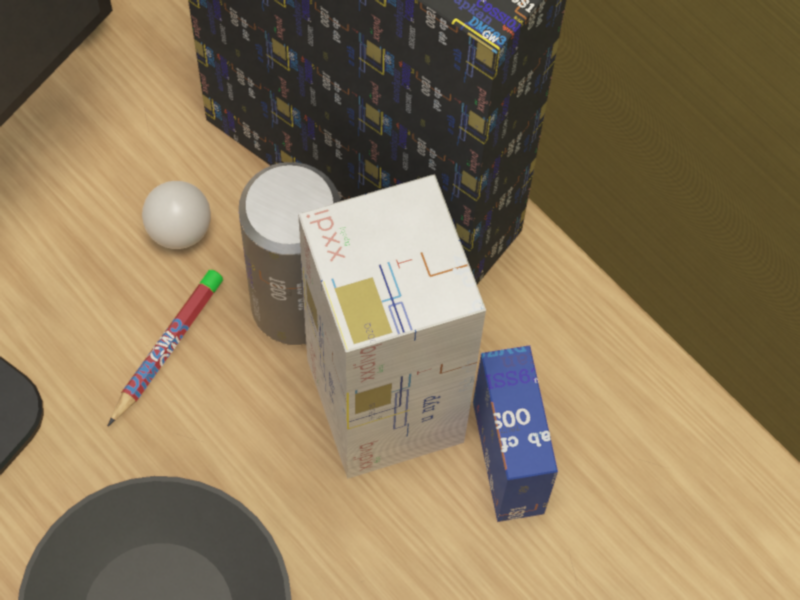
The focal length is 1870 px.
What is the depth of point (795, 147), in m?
1.49
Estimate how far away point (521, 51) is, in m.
0.86
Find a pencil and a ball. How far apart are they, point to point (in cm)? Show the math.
Pencil: pixel (167, 342), depth: about 106.5 cm
Ball: pixel (176, 214), depth: about 106.6 cm
Gap across the image: about 7.3 cm
Depth gap = 106.6 - 106.5 = 0.1 cm
Distance = sqrt(gap across the image^2 + depth gap^2) = sqrt(7.3^2 + 0.1^2) = 7.3 cm
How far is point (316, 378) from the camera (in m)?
1.05
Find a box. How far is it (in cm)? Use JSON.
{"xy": [390, 323], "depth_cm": 87.4}
